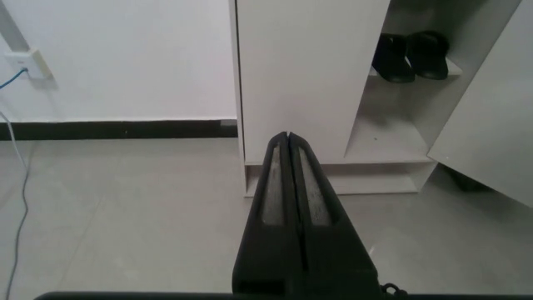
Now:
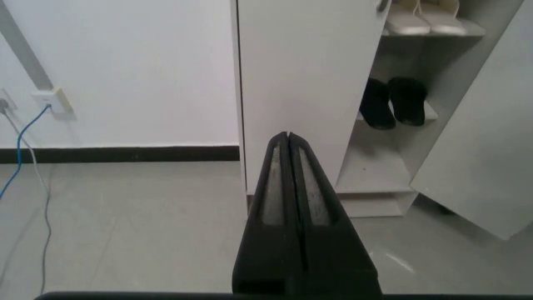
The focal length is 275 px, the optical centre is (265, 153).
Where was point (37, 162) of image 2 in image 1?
[16, 137]
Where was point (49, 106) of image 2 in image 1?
[25, 70]
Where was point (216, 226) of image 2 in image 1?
[211, 204]
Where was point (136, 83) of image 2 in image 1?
[121, 44]
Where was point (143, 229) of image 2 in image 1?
[130, 207]
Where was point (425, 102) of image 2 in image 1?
[447, 58]
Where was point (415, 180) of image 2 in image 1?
[434, 147]
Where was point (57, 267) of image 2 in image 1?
[31, 248]
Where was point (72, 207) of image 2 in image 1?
[52, 184]
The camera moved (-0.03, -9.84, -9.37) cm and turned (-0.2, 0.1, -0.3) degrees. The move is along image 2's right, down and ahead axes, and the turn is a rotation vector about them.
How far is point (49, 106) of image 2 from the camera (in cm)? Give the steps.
Match in image 1: (25, 70)
Lens distortion: small
With the camera's turn undone = (25, 70) rotated by (0.2, -0.1, 0.3) degrees = (24, 68)
Shift in y = 68 - 106 = -38 px
Pixels from centre = 68 - 153 = -85 px
Depth = (focal length * move down - pixels from centre * move ahead) / shift = (275 * (-9.84) - (-85) * (-9.37)) / (-38) = (-2706 - 796.45) / (-38) = -3502.45 / (-38) = 92.2 cm
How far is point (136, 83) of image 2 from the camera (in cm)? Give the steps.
Match in image 1: (121, 44)
Lens distortion: small
With the camera's turn undone = (121, 44) rotated by (0.2, -0.1, 0.3) degrees = (121, 42)
Shift in y = 42 - 83 = -41 px
Pixels from centre = 42 - 153 = -111 px
Depth = (focal length * move down - pixels from centre * move ahead) / shift = (275 * (-9.84) - (-111) * (-9.37)) / (-41) = (-2706 - 1040.07) / (-41) = -3746.07 / (-41) = 91.4 cm
